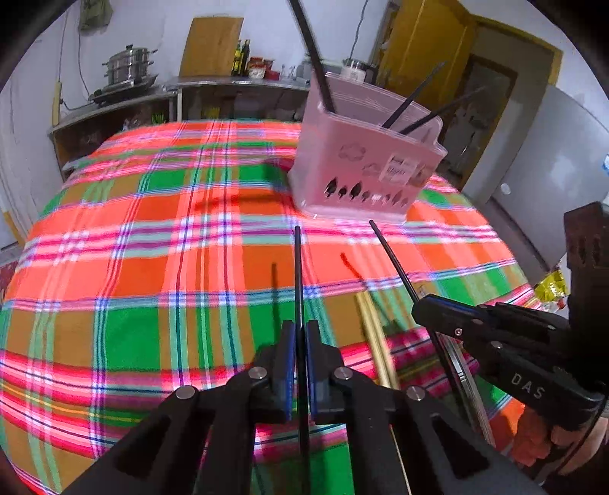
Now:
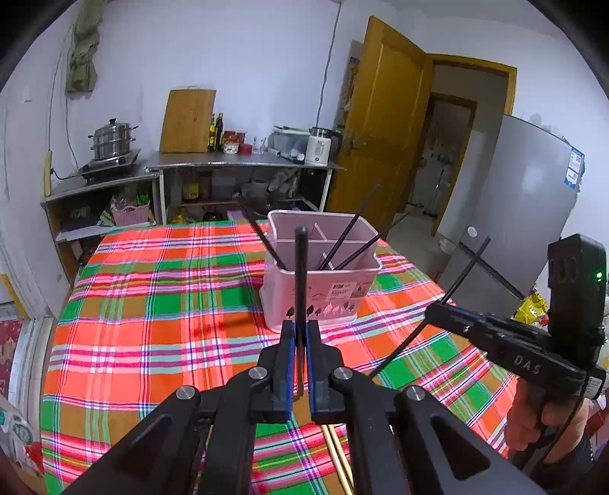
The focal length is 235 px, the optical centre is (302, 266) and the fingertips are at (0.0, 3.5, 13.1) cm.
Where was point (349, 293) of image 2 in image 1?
[407, 176]
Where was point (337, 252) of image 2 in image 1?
[394, 124]
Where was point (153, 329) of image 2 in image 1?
[142, 205]
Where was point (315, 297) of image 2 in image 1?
[367, 169]
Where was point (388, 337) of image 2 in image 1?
[443, 249]
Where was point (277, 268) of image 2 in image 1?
[322, 117]
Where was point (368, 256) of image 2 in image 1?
[432, 135]
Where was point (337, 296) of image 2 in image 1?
[392, 177]
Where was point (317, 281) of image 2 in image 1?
[374, 144]
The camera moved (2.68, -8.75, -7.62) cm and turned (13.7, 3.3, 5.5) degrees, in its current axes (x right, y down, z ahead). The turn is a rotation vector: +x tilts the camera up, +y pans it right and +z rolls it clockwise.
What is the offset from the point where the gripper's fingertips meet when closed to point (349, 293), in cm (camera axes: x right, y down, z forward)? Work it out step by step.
Match in image 1: (407, 176)
Lens distortion: too large to triangulate
Depth by eye ≈ 31.9 cm
Right of the camera = (x − centre x) × depth / focal length = (349 − 302) × 31.9 / 235 = 6.4 cm
Down from the camera = (y − centre y) × depth / focal length = (293 − 266) × 31.9 / 235 = 3.7 cm
From the fingertips = (right, down, depth) − fingertips = (6.4, 3.7, 31.9) − (0.0, 3.5, 13.1) = (6.4, 0.2, 18.8) cm
Would the fingertips close on that exact spot? no
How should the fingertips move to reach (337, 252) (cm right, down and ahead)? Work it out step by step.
Match in image 1: (394, 124)
Lens distortion: too large to triangulate
Depth by eye ≈ 32.0 cm
Right of the camera = (x − centre x) × depth / focal length = (337 − 302) × 32.0 / 235 = 4.8 cm
Down from the camera = (y − centre y) × depth / focal length = (252 − 266) × 32.0 / 235 = -1.9 cm
From the fingertips = (right, down, depth) − fingertips = (4.8, -1.9, 32.0) − (0.0, 3.5, 13.1) = (4.8, -5.4, 18.9) cm
Would the fingertips close on that exact spot? no
